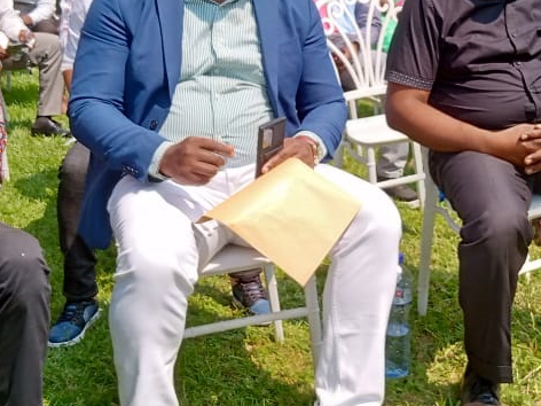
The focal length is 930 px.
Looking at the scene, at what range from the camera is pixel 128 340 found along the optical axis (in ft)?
9.17

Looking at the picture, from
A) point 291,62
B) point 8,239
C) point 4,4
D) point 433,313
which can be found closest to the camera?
point 8,239

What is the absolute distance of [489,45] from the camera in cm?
343

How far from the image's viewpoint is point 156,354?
280 centimetres

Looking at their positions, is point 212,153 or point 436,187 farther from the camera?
point 436,187

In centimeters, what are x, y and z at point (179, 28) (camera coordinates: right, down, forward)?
(-31, -60, 319)

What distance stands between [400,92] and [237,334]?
4.24 feet

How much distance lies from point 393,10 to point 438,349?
2480 mm

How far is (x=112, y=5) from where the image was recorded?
3165 millimetres

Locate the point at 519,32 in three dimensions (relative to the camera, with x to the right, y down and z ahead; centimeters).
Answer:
(94, -64, 345)

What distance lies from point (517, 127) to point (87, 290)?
1.95 m

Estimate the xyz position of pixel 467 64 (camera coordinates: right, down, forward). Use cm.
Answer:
(74, -52, 344)

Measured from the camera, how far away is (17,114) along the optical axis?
7.92m

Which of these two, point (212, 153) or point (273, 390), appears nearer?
point (212, 153)

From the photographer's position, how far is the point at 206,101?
3278 mm

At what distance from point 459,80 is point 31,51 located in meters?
4.97

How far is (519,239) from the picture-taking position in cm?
312

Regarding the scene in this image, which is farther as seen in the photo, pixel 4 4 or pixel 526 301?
pixel 4 4

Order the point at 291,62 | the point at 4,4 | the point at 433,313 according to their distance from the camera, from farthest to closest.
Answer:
the point at 4,4
the point at 433,313
the point at 291,62

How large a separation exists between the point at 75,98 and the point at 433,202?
1564 millimetres

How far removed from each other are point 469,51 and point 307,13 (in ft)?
2.04

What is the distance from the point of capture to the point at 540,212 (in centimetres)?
339

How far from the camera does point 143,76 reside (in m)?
3.19
